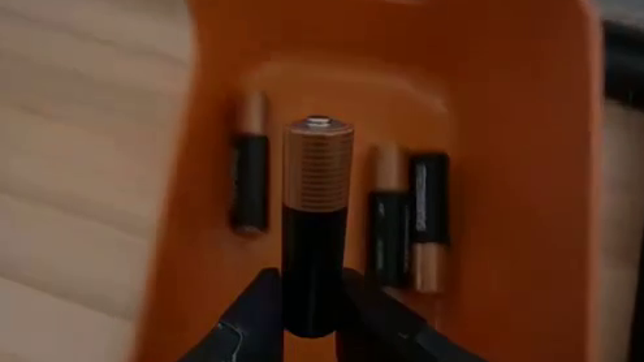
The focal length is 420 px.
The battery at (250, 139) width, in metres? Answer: 0.013
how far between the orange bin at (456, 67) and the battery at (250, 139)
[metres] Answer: 0.076
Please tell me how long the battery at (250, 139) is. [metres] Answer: 0.053
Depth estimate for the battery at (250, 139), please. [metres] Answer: 0.152
